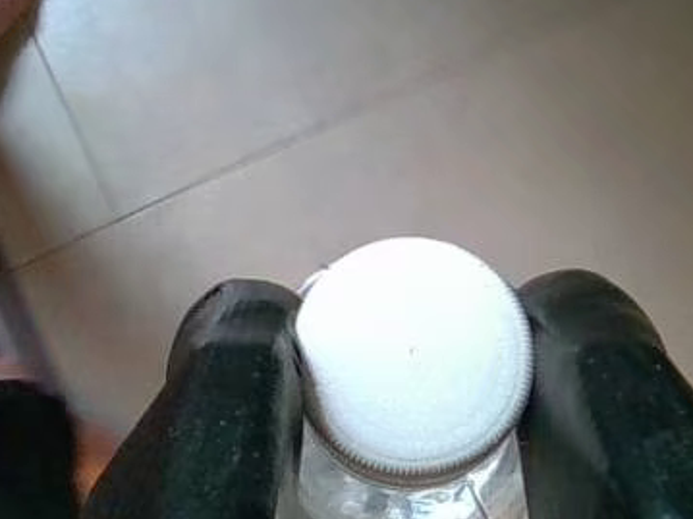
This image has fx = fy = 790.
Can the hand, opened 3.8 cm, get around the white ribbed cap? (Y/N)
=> Y
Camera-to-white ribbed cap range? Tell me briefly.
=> Approximately 8.9 cm.
